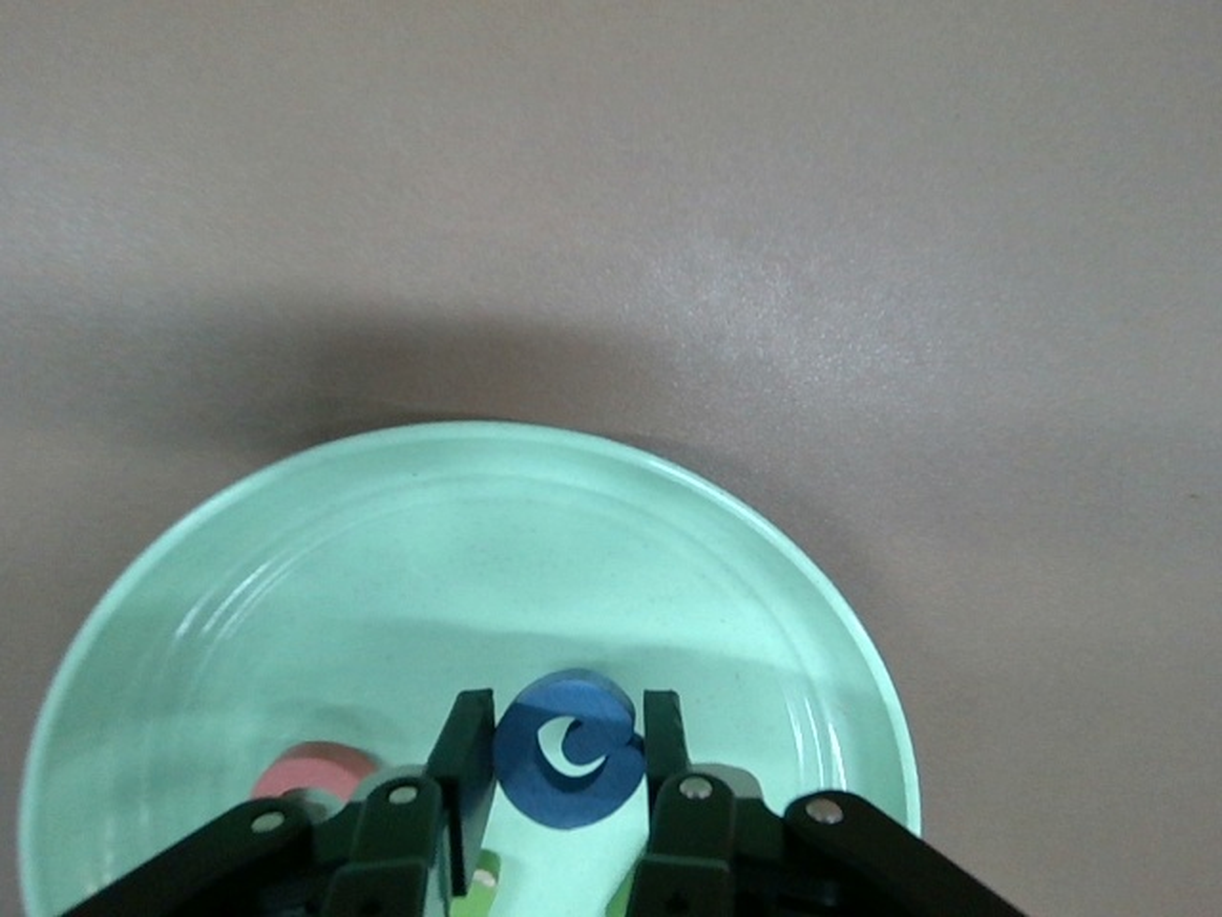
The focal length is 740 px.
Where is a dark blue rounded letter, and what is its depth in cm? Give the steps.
Pixel: (568, 747)
Endpoints: (549, 675), (584, 826)
Span in pixels = √((584 − 549)² + (826 − 675)²) = 155 px
Real span ≈ 3.2 cm
Depth = focal length × real span / span in pixels = 740 × 3.2 / 155 = 15.3 cm
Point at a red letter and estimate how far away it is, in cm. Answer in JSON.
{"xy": [310, 774], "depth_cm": 17.4}
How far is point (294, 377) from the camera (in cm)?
17.1
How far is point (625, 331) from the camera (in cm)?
17.2
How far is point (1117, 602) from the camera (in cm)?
18.6
